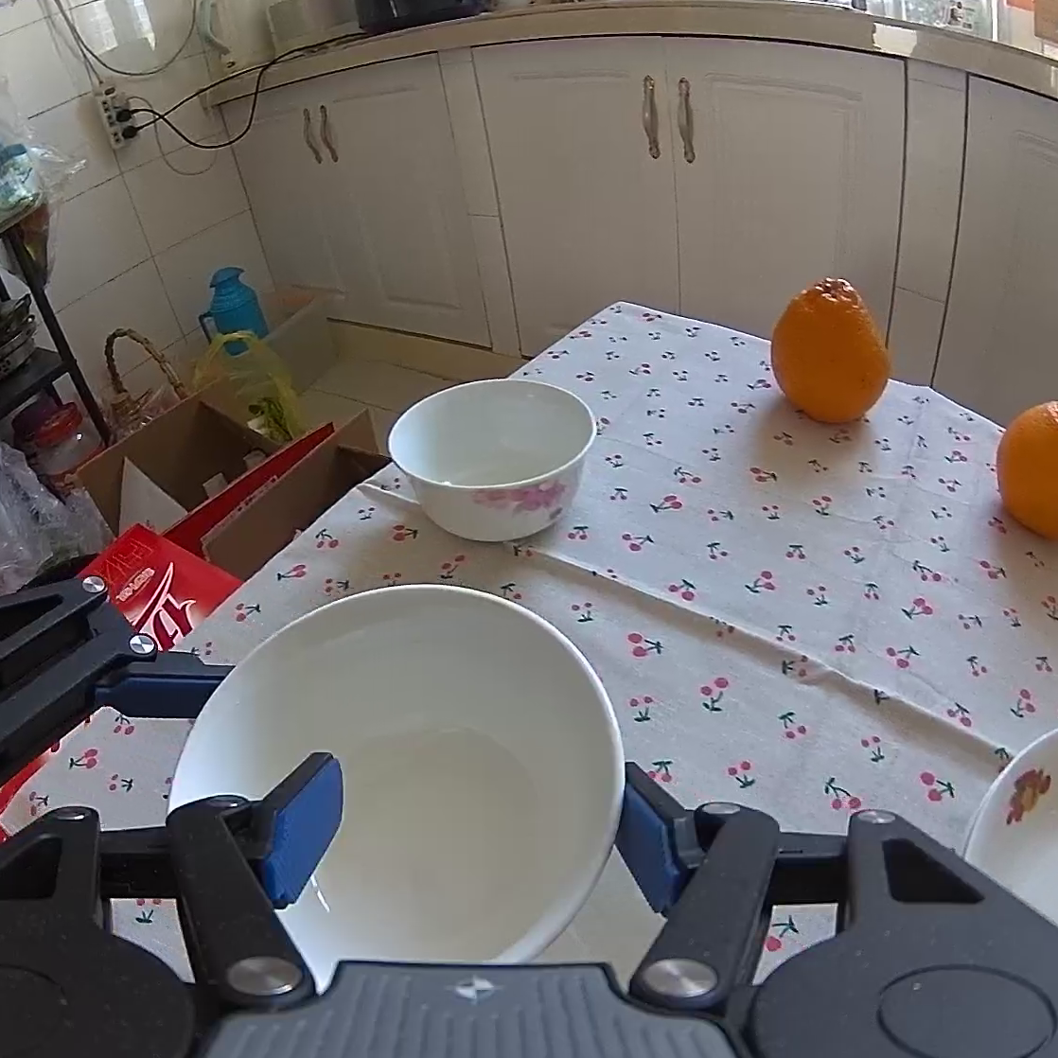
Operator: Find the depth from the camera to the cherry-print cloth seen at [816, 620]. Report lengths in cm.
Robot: 31.6 cm
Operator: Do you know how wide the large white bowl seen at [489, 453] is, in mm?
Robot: 100 mm
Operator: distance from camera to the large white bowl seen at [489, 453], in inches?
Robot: 16.3 in
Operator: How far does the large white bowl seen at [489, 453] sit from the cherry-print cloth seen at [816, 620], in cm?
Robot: 21.0 cm
